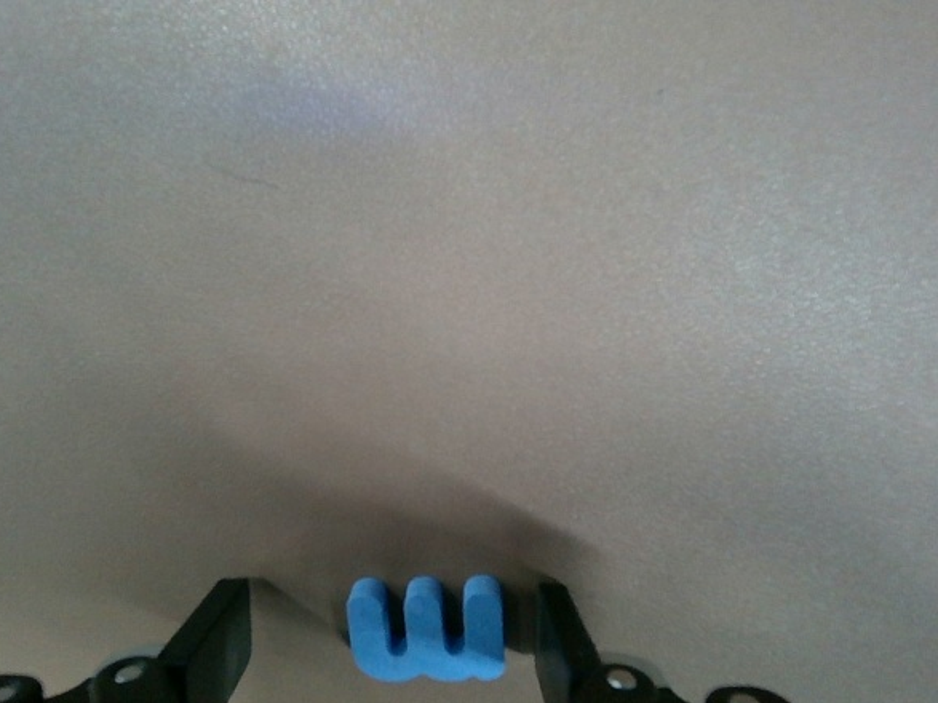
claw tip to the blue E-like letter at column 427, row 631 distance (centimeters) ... 2.3
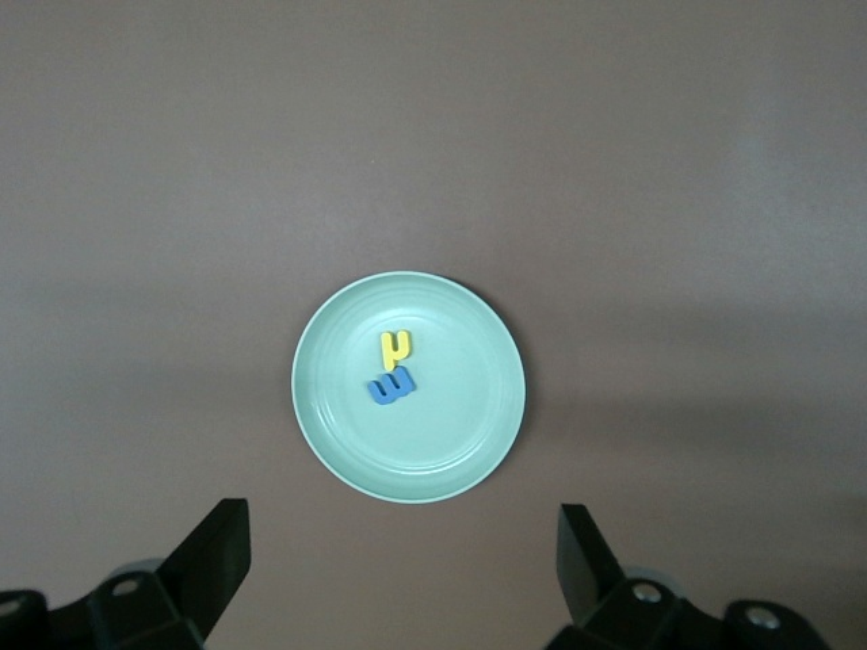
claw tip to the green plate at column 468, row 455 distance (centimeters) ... 29.7
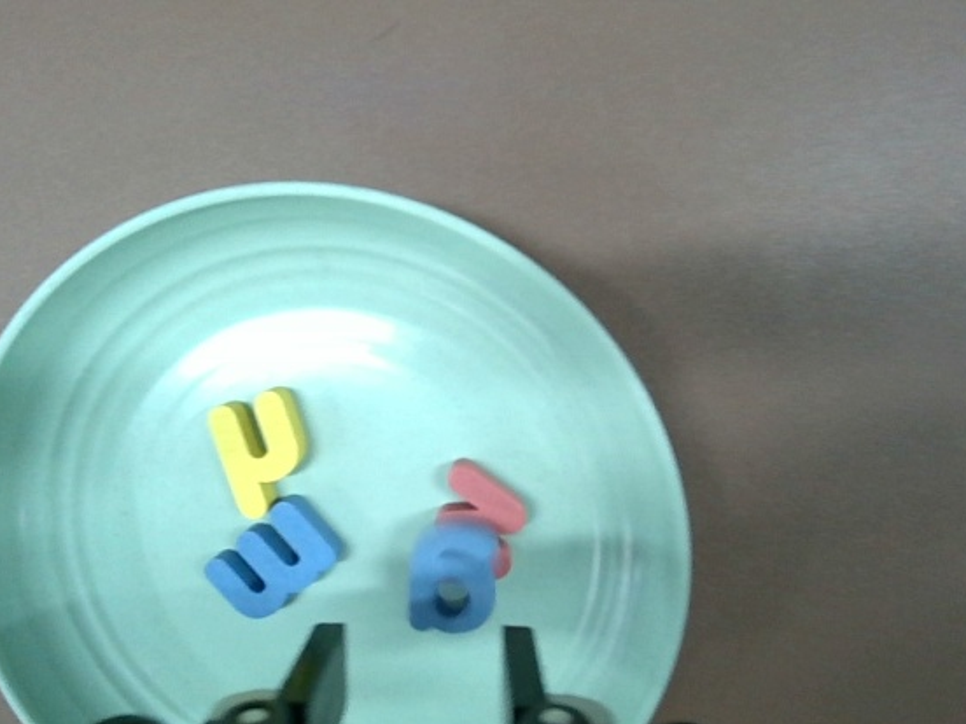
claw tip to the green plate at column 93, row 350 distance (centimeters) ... 12.7
